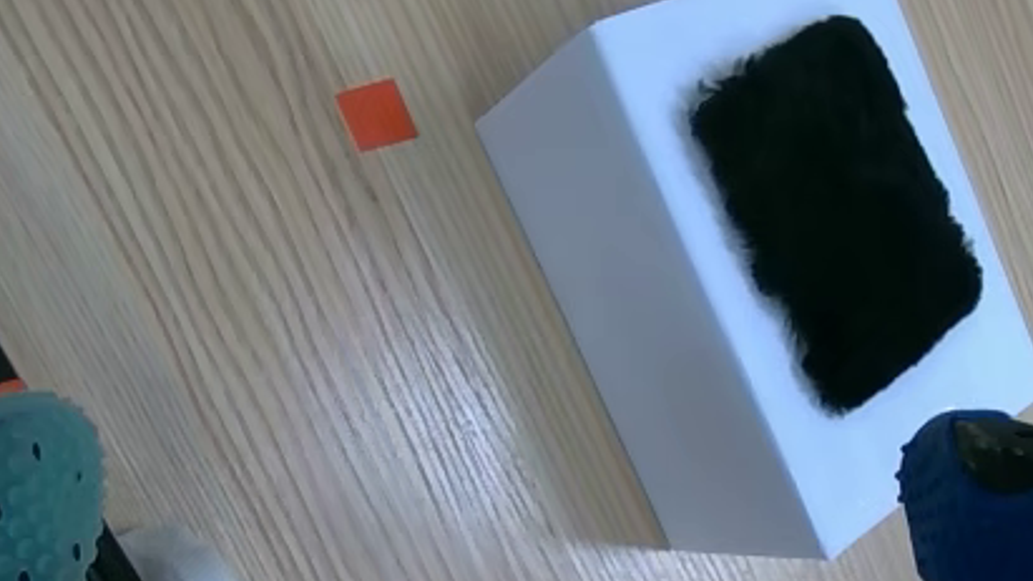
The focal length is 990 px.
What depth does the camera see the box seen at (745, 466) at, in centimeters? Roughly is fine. 28 centimeters
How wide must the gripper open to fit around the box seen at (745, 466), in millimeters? 127 millimeters
